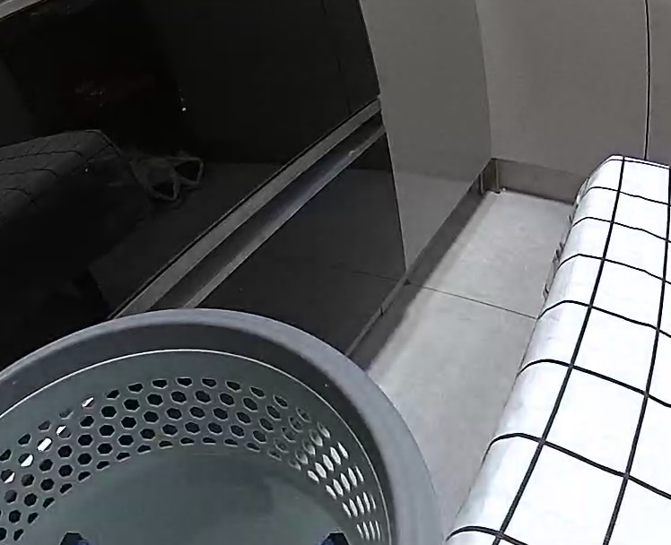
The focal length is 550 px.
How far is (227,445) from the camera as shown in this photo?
0.985 ft

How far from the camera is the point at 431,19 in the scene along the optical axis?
2.770 feet

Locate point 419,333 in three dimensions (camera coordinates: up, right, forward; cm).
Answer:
(-9.7, 14.0, 91.1)

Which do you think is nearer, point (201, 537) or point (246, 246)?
point (201, 537)

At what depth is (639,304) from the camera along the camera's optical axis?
0.268 metres

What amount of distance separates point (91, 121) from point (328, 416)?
27.7 centimetres

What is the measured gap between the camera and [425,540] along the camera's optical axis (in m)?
0.154

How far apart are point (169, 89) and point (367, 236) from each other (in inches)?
15.35

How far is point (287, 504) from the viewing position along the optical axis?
308mm

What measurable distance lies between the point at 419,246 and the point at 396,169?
175mm

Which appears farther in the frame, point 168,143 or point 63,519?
point 168,143

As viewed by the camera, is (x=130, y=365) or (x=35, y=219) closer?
(x=130, y=365)

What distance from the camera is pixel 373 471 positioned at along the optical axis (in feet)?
0.637

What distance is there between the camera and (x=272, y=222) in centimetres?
57.0

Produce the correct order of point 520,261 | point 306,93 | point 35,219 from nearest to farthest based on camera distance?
point 35,219 → point 306,93 → point 520,261

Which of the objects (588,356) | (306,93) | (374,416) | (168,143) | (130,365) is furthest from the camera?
(306,93)

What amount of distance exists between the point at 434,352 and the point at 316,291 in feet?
0.950

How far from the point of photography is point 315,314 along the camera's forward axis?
675 millimetres

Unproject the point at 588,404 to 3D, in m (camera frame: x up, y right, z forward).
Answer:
(-0.049, 0.113, 0.220)

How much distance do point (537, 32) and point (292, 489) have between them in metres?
1.045

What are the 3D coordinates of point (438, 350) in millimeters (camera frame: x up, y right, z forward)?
(-119, 166, 873)

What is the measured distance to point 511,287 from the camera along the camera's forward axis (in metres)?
0.984

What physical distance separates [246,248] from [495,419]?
440 millimetres
